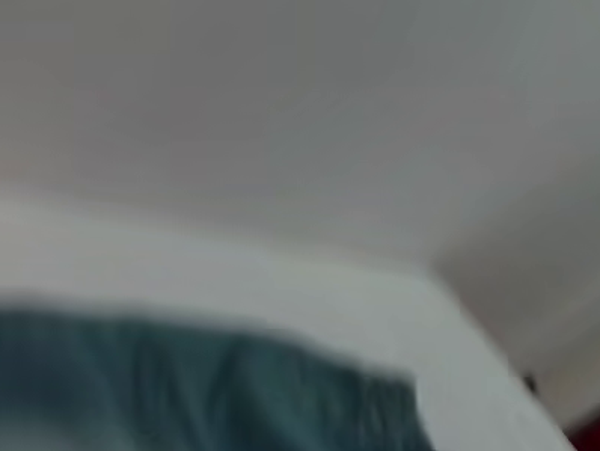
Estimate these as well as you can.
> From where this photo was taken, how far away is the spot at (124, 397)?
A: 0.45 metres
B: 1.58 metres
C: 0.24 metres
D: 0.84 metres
A: 0.45 metres
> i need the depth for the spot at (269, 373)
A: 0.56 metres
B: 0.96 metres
A: 0.56 metres
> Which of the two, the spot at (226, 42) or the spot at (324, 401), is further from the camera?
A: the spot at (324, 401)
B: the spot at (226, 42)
A: the spot at (324, 401)
